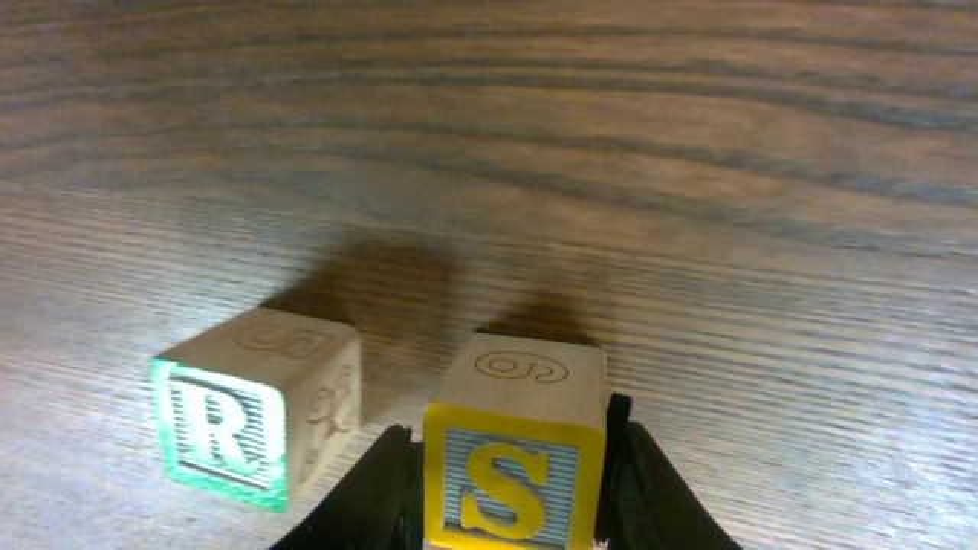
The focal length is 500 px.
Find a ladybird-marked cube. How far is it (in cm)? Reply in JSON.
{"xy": [255, 382], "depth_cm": 9.3}
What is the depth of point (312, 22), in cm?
10.2
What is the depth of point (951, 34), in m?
0.08
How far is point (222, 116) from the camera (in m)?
0.11
